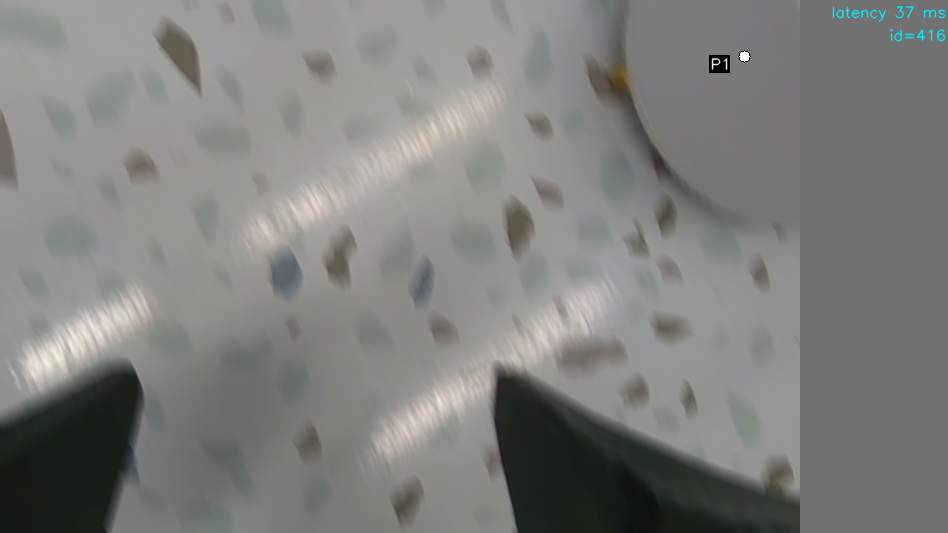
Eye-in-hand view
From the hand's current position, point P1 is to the right.
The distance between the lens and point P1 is 18 cm.
